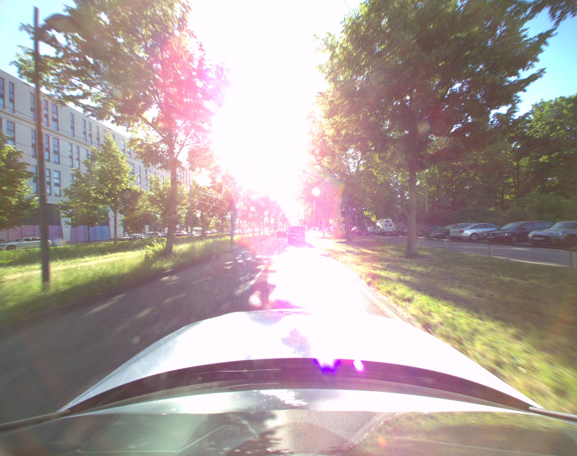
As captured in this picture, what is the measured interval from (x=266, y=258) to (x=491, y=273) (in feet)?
28.1

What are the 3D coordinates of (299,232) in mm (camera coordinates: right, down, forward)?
(641, 532, 20700)

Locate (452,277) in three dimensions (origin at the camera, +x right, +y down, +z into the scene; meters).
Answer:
(4.28, 1.34, 5.79)

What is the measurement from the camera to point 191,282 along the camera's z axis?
6352 mm

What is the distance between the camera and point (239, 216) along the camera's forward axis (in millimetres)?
64909

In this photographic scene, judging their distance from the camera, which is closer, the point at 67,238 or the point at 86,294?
the point at 86,294

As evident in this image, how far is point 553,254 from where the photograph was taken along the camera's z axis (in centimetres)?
1002

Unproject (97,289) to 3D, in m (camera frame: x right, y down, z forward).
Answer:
(-4.49, 1.43, 4.98)

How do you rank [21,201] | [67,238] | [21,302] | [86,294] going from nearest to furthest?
[21,302], [86,294], [21,201], [67,238]

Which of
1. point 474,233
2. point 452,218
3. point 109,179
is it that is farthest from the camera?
point 452,218

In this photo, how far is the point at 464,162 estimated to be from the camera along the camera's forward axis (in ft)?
29.5

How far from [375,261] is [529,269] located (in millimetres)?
4325

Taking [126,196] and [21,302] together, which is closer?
[21,302]

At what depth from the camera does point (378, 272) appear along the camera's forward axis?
21.2 ft

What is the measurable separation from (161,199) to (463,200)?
1991 inches

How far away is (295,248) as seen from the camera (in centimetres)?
1625

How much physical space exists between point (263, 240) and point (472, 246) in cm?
1980

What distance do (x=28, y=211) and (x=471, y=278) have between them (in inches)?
1340

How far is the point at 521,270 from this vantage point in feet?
19.5

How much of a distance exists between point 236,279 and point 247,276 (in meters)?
0.43

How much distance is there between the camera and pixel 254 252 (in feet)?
46.4

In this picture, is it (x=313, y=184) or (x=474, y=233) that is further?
(x=313, y=184)

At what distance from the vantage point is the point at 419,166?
880 centimetres
